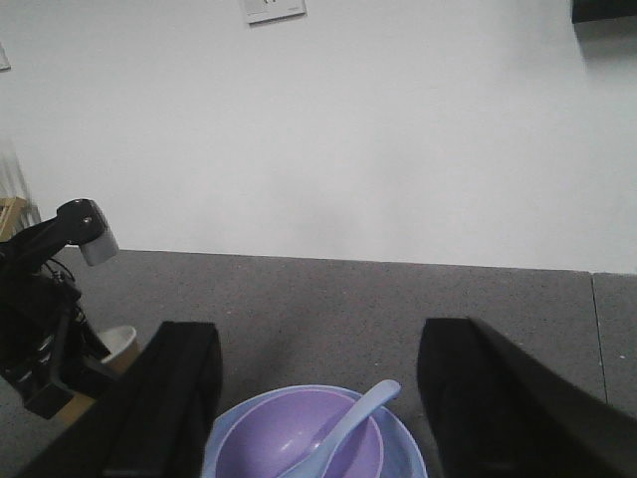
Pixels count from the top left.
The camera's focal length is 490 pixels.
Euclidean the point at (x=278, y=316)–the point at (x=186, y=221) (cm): 29.8
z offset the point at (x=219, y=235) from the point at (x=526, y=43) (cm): 31.7
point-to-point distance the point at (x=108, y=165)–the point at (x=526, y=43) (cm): 69.9
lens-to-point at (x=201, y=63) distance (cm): 71.8
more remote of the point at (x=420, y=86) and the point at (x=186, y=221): point at (x=186, y=221)
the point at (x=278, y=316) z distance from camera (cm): 67.8
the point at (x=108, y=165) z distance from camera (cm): 88.8
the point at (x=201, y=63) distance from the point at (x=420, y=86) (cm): 32.0
